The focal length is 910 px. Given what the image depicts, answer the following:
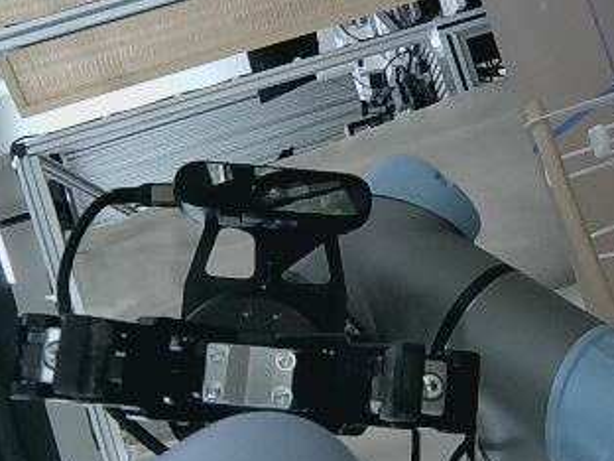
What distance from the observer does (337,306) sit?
41.0cm

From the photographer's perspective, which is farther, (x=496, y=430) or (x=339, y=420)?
(x=496, y=430)

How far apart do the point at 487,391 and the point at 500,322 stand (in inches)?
1.44

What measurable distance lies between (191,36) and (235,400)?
64.77 inches

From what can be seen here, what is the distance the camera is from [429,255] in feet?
1.58

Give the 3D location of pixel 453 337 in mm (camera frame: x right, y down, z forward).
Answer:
(75, 55, 463)

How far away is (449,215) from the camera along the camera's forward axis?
0.51 m

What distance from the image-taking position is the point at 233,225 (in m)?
0.40

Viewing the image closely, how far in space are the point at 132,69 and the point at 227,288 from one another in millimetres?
1550

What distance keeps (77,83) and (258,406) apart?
1.71m

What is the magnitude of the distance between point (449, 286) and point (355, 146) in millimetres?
1475

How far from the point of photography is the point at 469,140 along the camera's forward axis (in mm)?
1886

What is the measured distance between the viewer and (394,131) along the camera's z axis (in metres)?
1.92

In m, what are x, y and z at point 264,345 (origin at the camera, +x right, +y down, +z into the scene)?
(-0.014, 0.037, 0.294)

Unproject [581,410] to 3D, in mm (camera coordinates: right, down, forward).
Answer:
(130, 85, 424)

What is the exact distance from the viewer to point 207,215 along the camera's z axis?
1.306 feet

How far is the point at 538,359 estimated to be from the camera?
0.44 meters

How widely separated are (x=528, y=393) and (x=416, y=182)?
0.456ft

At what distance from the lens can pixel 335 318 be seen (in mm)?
409
